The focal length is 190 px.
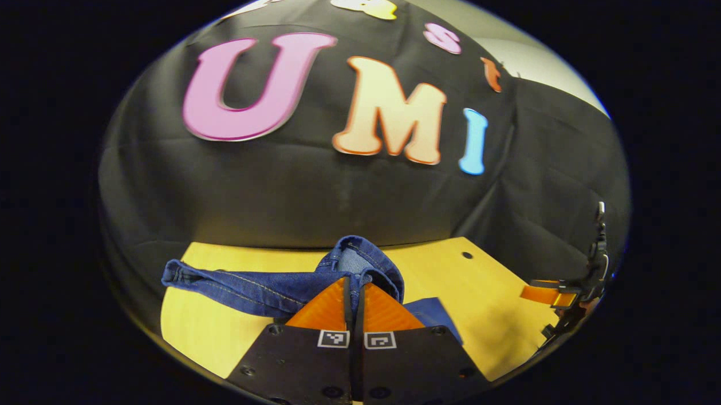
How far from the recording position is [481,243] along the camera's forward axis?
0.587m

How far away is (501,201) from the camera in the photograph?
1.734 ft

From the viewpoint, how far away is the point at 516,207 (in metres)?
0.497

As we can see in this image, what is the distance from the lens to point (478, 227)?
1.877 ft

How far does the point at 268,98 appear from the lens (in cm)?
23.6

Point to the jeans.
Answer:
[261, 286]

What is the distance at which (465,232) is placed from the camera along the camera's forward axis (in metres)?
0.575

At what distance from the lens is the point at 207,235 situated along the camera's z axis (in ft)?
1.056

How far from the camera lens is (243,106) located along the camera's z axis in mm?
226

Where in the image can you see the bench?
(204, 334)
